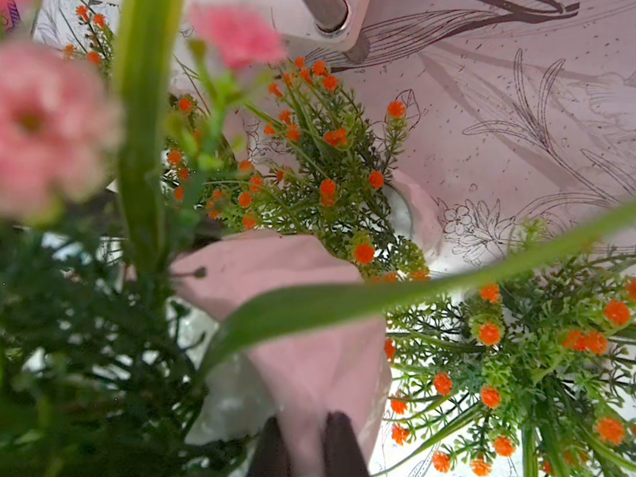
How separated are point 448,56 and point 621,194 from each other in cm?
15.8

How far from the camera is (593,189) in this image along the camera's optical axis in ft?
1.012

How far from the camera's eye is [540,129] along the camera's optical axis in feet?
1.053

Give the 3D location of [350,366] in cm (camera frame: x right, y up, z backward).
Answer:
(0.8, -2.8, -10.7)

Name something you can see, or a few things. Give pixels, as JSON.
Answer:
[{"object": "pink-bloom pot", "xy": [19, 128]}]

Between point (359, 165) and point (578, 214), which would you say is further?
point (578, 214)

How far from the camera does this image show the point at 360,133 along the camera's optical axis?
23.1cm

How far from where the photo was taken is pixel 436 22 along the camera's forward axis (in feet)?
1.150

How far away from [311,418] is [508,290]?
149 millimetres

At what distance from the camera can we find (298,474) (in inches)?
3.31

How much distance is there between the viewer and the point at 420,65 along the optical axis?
35.6 cm

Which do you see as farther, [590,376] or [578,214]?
[578,214]

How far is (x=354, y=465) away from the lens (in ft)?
0.266

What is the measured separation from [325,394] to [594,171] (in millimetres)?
297

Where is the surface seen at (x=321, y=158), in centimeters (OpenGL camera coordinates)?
(0.1, 4.1, -22.8)

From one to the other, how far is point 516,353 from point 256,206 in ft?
0.472

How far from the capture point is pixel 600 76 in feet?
1.003

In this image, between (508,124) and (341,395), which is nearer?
(341,395)
